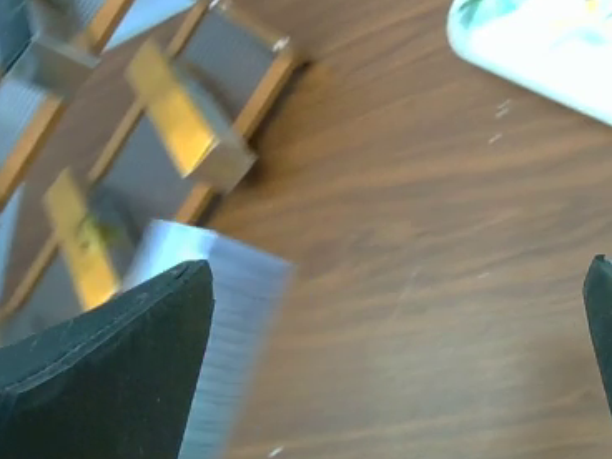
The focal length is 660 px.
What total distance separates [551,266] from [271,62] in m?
0.33

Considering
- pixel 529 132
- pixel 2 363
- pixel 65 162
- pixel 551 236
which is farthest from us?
pixel 65 162

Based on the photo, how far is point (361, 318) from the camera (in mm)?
481

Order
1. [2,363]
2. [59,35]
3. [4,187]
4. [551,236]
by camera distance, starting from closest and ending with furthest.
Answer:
[2,363]
[551,236]
[59,35]
[4,187]

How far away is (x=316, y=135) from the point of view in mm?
564

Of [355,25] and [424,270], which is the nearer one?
[424,270]

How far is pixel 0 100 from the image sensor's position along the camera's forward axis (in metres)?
0.61

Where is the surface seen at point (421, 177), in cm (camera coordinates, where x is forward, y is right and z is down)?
(48.0, 8.6, -3.9)

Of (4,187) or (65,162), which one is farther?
(65,162)

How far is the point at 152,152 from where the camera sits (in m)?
0.69

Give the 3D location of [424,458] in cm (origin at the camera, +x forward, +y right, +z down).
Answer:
(41.9, 7.7, 14.6)

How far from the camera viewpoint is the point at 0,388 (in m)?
0.09

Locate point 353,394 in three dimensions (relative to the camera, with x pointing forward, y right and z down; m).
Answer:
(0.468, 0.035, 0.116)

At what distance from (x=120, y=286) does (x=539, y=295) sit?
1.126ft

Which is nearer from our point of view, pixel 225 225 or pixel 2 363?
pixel 2 363

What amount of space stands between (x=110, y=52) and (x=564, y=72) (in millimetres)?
604

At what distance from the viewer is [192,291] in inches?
5.64

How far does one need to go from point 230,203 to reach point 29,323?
0.894ft

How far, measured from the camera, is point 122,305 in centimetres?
12.1

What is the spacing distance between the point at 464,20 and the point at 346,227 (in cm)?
18.3

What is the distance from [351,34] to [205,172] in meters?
0.18

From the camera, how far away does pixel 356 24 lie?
0.57m

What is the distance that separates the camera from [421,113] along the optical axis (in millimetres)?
496
